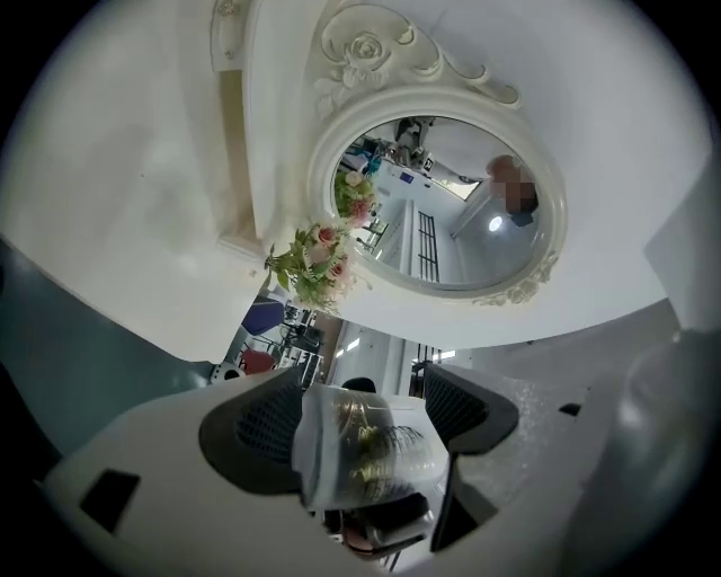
quick check: the spot at pixel (211, 294) or the spot at pixel (305, 157) closer to cam?
The spot at pixel (305, 157)
depth of the spot at pixel (350, 302)
(Unit: centimeters) No need to be exact.
78 cm
Find the depth of the spot at pixel (480, 361). (Unit: centimeters) No need to be exact.
372 cm
The spot at pixel (252, 294) or the spot at pixel (389, 361): which one is nearer the camera?
The spot at pixel (252, 294)
The spot at pixel (480, 361) from the spot at pixel (350, 302), distance, in centimeters? No need to be exact.
472 cm
how far away is the spot at pixel (302, 202) from the camera in this shot
(Unit: centimeters) No need to be exact.
36 cm
